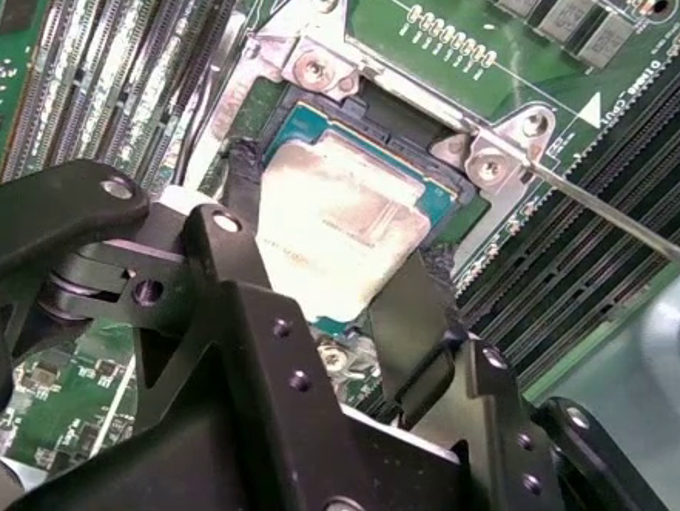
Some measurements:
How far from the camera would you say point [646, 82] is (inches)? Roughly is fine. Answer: I'd say 6 inches.
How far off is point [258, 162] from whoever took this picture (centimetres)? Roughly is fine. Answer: Looks like 14 centimetres.
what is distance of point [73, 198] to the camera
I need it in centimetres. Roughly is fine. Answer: Point [73, 198] sits about 9 centimetres away.
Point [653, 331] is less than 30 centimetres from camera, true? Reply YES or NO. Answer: YES
